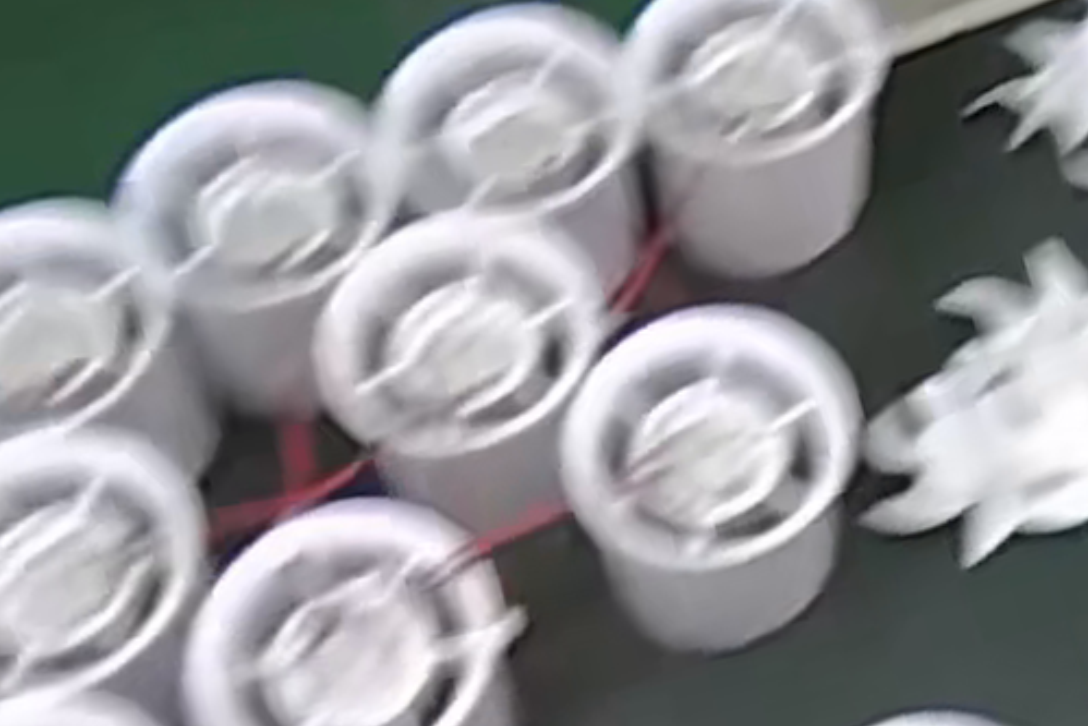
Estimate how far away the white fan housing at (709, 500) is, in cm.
37.6
